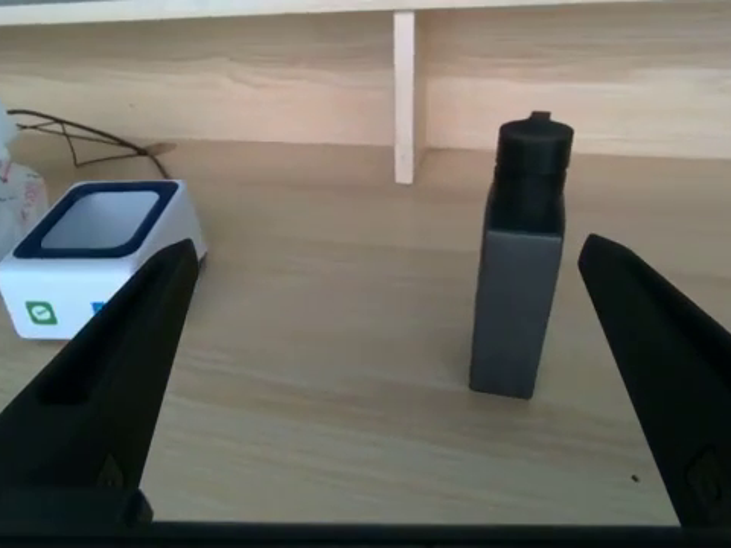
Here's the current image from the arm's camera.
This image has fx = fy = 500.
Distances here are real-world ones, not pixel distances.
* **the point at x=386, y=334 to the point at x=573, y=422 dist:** 4.8in
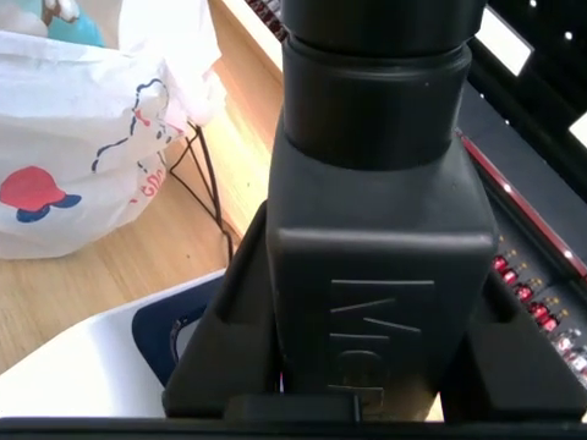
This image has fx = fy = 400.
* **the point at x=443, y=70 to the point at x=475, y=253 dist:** 1.1in
